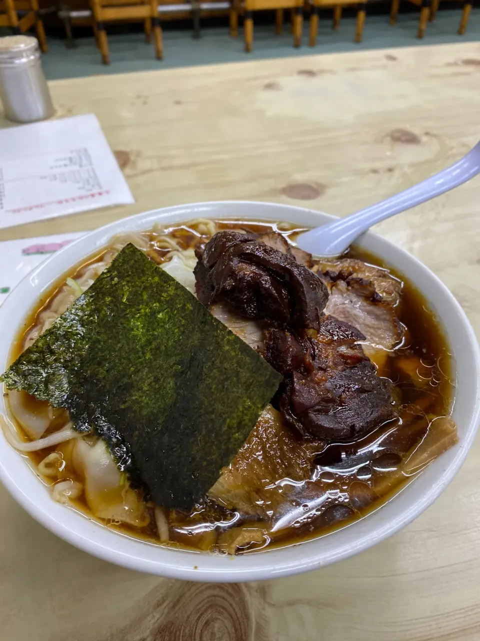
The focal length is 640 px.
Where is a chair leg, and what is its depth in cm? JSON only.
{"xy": [157, 38], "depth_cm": 196.1}
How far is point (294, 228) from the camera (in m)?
0.72
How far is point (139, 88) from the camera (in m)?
1.09
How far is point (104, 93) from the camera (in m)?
1.07
